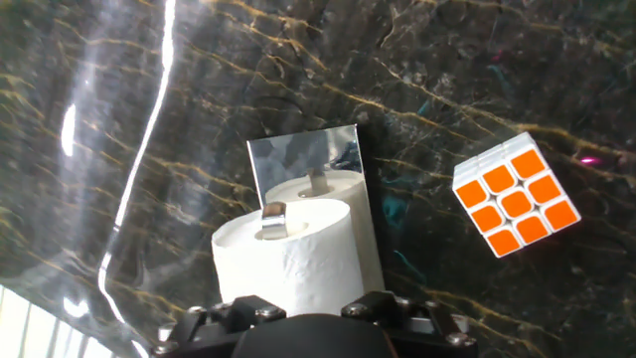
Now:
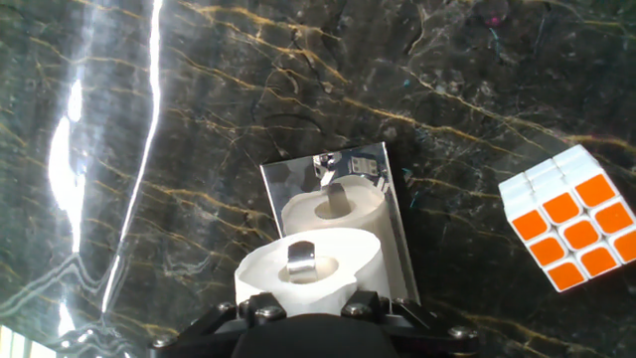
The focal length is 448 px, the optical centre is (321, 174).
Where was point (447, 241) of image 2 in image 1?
[412, 221]
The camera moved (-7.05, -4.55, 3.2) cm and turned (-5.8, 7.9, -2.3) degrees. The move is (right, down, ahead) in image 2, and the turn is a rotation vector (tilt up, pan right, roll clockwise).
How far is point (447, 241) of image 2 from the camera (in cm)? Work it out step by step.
In image 1: (412, 221)
Lens distortion: small
Without the rotation = (412, 221) rotated by (5.8, -7.9, 2.3) degrees = (348, 177)
Shift in x = 348 - 447 = -99 px
Pixels from centre = 348 - 321 = 27 px
Depth = (focal length × move right - pixels from centre × move ahead) / shift = (448 × (-7.05) - 27 × 3.2) / (-99) = (-3158.4 - 86.4) / (-99) = -3244.8 / (-99) = 32.8 cm
